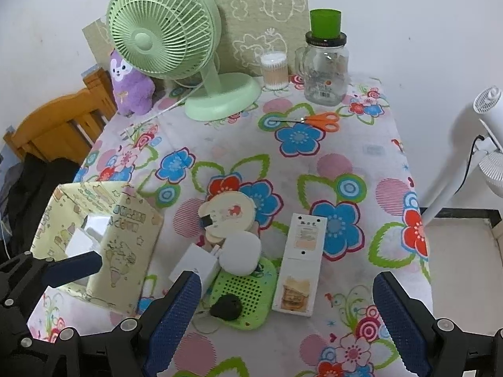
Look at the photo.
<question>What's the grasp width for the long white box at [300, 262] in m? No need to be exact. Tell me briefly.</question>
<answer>The breadth of the long white box at [300, 262] is about 0.04 m.</answer>
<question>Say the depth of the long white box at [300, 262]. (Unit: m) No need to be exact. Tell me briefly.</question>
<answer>In camera coordinates, the long white box at [300, 262] has a depth of 0.27 m.</answer>
